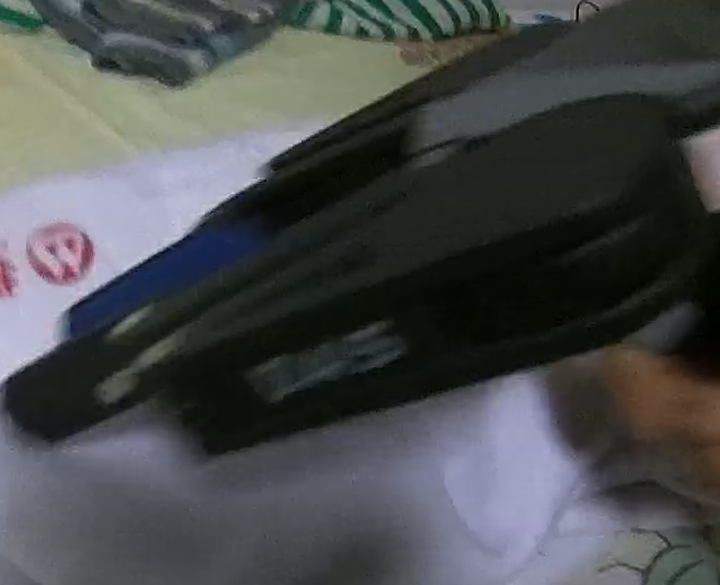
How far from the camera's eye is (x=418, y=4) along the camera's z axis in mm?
531

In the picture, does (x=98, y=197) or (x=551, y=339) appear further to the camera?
(x=98, y=197)

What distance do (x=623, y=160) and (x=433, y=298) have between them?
0.03 metres

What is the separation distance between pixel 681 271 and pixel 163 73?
356 mm

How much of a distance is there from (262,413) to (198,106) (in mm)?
311

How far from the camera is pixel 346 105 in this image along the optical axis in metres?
0.43

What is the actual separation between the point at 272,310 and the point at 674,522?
20.2 centimetres

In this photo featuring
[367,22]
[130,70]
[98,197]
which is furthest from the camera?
[367,22]

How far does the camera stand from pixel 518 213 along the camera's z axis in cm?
10.3

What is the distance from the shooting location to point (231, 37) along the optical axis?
0.44 meters

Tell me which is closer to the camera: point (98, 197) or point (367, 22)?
point (98, 197)

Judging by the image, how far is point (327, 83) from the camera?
0.45 metres

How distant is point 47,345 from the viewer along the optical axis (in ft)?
0.72

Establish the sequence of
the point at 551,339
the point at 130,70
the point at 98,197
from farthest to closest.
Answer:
the point at 130,70
the point at 98,197
the point at 551,339

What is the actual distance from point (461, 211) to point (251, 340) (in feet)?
0.11

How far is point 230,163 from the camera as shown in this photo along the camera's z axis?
0.26 m

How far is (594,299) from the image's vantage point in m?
0.10

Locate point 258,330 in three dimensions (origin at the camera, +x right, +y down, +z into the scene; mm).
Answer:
(-14, 5, 111)

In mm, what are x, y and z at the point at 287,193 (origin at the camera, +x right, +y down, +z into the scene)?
(-16, -22, 180)

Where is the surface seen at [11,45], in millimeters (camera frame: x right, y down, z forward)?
(-191, -147, 421)

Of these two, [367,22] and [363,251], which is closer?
[363,251]

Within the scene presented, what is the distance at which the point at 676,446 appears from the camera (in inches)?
6.05

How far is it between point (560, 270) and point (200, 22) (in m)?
0.38
